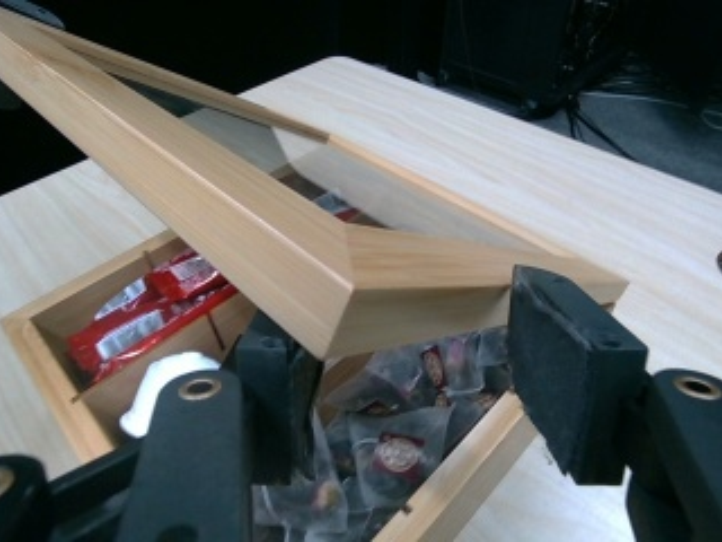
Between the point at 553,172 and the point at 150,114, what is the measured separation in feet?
1.34

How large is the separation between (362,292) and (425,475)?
0.16 meters

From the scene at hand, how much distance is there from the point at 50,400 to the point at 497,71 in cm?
177.2

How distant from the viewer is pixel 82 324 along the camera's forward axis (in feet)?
0.93

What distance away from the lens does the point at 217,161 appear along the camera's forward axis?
0.341ft

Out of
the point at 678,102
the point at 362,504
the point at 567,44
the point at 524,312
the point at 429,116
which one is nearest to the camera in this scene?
the point at 524,312

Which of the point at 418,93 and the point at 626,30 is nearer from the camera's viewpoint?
the point at 418,93

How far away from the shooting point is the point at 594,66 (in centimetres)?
176.6

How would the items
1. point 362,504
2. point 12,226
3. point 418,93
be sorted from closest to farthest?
point 362,504
point 12,226
point 418,93

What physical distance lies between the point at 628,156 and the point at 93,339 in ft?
5.60

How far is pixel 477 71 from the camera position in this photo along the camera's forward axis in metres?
1.74

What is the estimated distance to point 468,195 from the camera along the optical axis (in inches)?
17.26

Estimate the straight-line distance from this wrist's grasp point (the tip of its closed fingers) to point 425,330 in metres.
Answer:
0.02

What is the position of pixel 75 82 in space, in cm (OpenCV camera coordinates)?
(-7.8, -5.2, 13.5)

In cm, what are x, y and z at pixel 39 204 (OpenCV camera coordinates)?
(-29.9, -6.2, 46.1)

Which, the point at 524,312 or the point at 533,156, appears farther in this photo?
the point at 533,156

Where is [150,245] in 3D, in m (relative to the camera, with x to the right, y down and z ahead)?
(-0.127, -0.016, 0.297)

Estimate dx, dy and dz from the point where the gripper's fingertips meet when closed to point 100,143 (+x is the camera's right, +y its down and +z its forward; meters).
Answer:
(-0.074, -0.037, 0.007)

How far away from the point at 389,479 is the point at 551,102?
5.726 feet

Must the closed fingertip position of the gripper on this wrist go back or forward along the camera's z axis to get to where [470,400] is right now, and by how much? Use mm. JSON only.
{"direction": "forward", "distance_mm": 127}

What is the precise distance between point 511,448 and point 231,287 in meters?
0.17

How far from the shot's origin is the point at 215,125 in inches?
10.13

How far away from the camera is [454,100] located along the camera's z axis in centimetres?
57.0

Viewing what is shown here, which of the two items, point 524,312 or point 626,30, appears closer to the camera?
point 524,312

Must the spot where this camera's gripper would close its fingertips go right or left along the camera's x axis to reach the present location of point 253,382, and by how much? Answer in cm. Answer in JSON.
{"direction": "left", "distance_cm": 2.7}

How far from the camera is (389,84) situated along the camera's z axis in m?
0.61

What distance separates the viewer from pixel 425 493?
185mm
